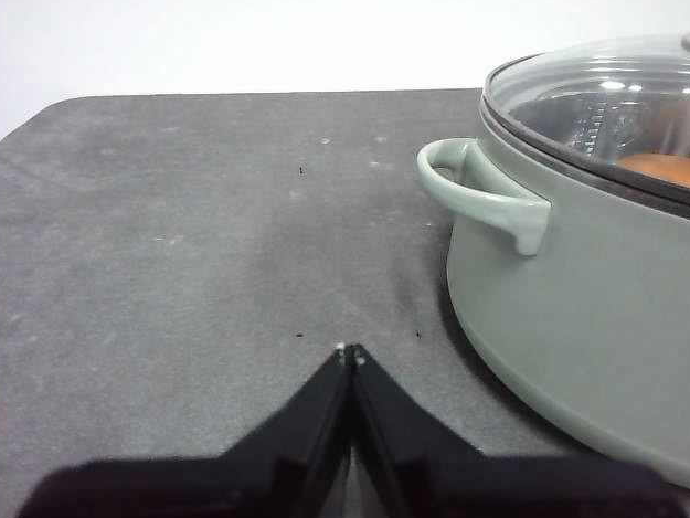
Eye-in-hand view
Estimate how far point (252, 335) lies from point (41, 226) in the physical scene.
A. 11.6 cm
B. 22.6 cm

B.

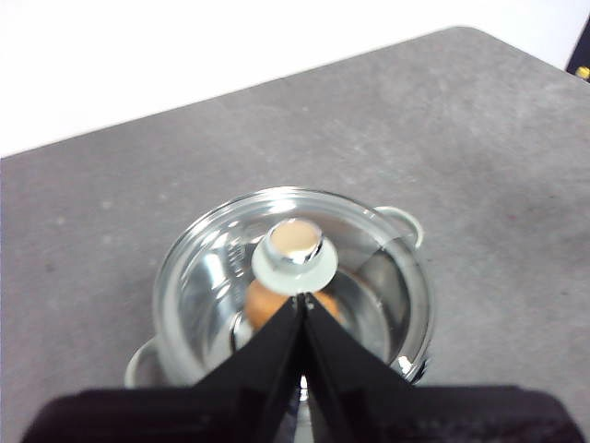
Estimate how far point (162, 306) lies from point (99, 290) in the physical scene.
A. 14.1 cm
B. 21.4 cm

B.

